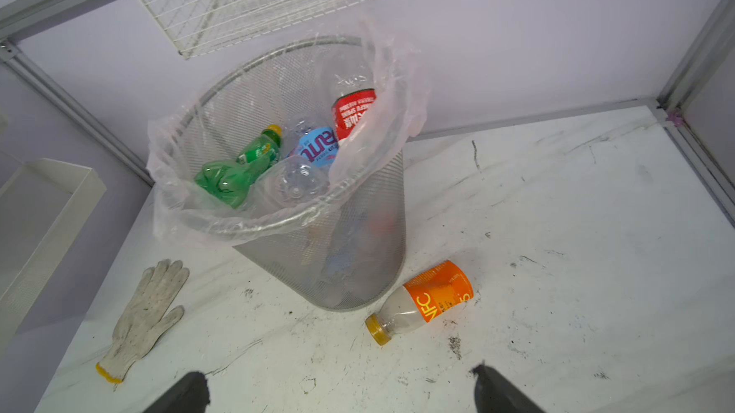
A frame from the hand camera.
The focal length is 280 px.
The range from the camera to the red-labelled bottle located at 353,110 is 299 mm.
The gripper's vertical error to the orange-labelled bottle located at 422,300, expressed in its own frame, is 164 mm down.
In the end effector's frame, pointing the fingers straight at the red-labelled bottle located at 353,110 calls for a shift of 21 mm right and 53 mm up.
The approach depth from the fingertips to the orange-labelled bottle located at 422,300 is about 223 mm.
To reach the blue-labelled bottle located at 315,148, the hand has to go left.
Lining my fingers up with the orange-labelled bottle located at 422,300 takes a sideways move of 115 mm right.
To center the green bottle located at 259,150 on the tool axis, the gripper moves 94 mm left and 4 mm up.
